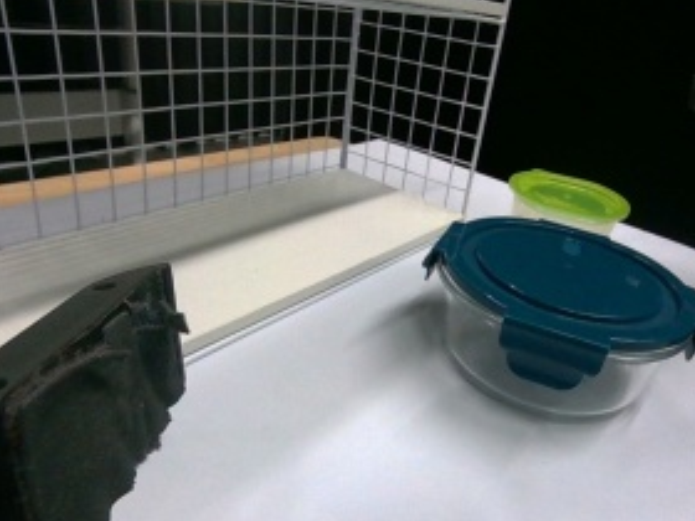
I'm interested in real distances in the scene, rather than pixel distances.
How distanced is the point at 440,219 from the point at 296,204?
131mm

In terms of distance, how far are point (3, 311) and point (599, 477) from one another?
32.2 cm

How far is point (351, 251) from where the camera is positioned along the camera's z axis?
415 mm

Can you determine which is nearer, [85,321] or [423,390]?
[85,321]

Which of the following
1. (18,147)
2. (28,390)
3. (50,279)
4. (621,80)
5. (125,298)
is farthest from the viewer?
(621,80)

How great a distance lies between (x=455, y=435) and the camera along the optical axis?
27.2 centimetres

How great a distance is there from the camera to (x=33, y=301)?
1.030 ft

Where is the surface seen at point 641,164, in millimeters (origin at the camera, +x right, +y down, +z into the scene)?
(454, -148, 795)

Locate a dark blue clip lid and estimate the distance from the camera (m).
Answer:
(567, 306), 0.260 m

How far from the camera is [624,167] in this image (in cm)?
81.5

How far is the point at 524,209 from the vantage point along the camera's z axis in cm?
44.5

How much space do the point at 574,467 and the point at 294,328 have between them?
0.179m

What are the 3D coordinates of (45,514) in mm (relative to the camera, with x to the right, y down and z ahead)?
(-33, 28, 61)

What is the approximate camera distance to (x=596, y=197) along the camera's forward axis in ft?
1.506

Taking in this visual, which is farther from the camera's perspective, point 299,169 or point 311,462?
point 299,169

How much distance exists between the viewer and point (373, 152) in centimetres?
70.6

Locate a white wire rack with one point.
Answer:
[152,157]

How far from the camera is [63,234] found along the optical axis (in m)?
0.386

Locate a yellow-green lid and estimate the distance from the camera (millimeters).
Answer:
[572,199], 455 millimeters

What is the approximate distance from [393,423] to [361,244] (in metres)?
0.180
